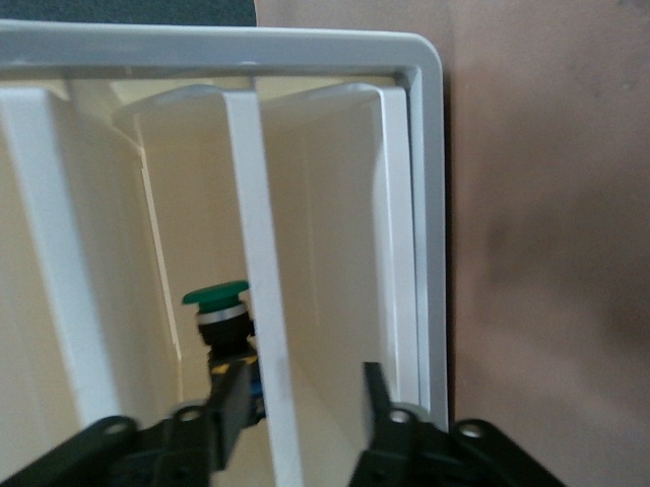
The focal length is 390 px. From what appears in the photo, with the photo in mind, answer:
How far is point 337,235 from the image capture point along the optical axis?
0.826 ft

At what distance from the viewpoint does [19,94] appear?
0.387 feet

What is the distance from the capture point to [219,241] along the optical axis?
49.9 cm

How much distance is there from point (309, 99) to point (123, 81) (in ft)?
0.273

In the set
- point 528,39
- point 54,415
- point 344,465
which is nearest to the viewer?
point 528,39

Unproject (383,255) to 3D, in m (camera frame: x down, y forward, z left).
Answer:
(0.004, 0.196, -0.027)

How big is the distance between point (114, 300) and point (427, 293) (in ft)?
0.460

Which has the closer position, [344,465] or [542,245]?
[542,245]

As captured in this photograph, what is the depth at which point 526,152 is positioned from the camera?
14.1 centimetres

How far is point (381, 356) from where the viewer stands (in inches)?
8.48

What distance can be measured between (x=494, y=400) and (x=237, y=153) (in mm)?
153

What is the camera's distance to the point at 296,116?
246mm

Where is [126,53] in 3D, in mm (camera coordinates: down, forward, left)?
(-63, 126, 65)

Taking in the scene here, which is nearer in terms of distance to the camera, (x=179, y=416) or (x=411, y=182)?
(x=179, y=416)

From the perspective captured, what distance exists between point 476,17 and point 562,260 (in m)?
0.100

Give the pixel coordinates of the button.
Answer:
[217,320]

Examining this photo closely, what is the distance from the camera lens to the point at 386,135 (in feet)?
0.577

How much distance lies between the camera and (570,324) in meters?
0.134
